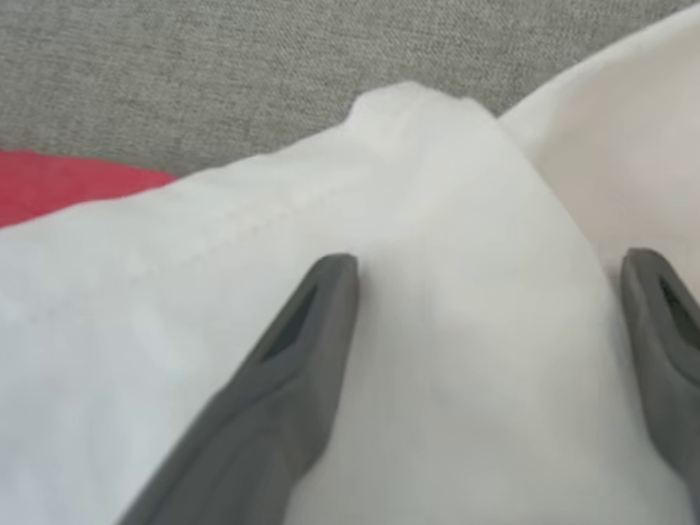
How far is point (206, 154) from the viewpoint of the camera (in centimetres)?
17.0

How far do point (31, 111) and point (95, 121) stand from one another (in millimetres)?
20

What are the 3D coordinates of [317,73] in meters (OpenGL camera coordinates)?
(-0.007, 0.045, -0.166)

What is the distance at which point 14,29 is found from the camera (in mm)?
203

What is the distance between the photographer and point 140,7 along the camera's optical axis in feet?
0.62

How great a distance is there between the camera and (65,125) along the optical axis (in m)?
0.19

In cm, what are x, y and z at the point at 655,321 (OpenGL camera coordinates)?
(4.2, -0.8, -8.5)

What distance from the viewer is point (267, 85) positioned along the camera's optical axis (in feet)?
0.56

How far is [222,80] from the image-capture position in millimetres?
175

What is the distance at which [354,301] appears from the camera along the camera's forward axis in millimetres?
110

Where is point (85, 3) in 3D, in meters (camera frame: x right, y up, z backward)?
(-0.068, 0.069, -0.196)

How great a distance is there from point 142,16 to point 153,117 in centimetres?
2.9

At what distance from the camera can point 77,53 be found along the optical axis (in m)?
0.19

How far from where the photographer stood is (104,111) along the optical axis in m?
0.18

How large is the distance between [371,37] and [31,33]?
0.315 feet
